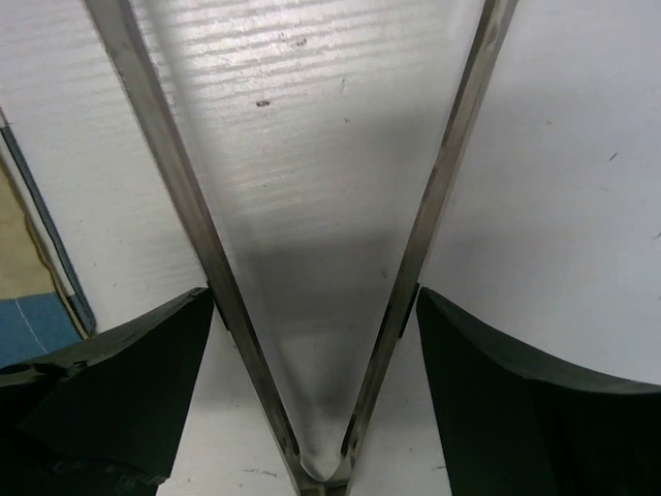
Q: Please compare the surface at <370, 425> and the surface at <336, 36> and say which is nearer to the camera.
A: the surface at <336, 36>
Q: So which is further, the surface at <6, 291> or the surface at <380, 441>?
A: the surface at <380, 441>
Q: The surface at <6, 291> is how far from the surface at <380, 441>?
A: 0.165 m
Q: How much distance separates the camera from the surface at <481, 372>?
A: 0.089 m
Q: Which object lies further away from the lens, the surface at <505, 52> or the surface at <323, 286>?
A: the surface at <323, 286>
